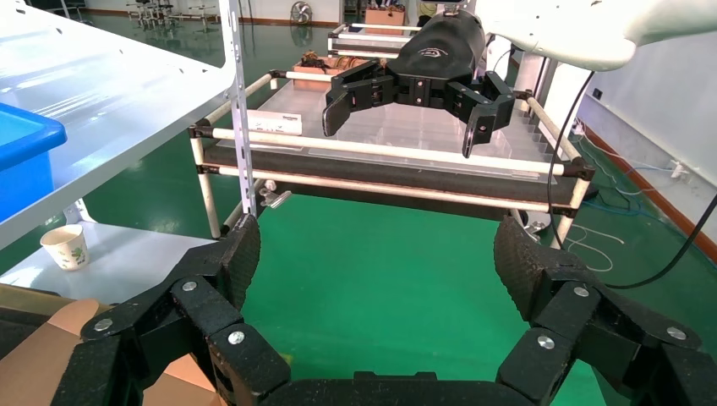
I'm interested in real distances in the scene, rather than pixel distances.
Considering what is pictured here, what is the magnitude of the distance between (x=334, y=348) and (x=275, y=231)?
0.941ft

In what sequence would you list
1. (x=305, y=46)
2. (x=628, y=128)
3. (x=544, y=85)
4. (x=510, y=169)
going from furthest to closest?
1. (x=305, y=46)
2. (x=628, y=128)
3. (x=544, y=85)
4. (x=510, y=169)

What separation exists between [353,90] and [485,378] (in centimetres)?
42.3

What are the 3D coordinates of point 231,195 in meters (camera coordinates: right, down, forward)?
(-0.726, -0.066, 2.085)

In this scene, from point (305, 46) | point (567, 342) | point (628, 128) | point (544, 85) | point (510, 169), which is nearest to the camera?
point (567, 342)

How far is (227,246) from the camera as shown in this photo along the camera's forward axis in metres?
0.128

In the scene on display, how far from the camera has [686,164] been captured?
7.098ft

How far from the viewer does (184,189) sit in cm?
227.8

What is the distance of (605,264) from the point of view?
1904 mm

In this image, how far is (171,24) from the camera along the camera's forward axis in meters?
4.771

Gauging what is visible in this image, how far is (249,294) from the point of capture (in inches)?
23.38

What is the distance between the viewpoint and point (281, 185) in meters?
1.136

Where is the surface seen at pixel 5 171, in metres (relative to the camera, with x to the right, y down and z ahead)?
(-0.267, -0.027, 0.275)

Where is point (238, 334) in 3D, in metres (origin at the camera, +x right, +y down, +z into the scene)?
(-0.028, 0.030, 0.085)

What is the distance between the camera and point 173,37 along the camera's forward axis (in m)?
4.219

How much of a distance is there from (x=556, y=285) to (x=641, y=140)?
3193mm

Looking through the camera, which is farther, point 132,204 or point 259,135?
point 132,204

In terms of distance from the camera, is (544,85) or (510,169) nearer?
(510,169)

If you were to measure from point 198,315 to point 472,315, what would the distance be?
557 millimetres

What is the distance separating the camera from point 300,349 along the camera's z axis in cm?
51.7

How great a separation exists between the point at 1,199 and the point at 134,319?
0.289 meters

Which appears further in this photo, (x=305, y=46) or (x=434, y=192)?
(x=305, y=46)

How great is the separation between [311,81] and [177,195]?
118.4cm
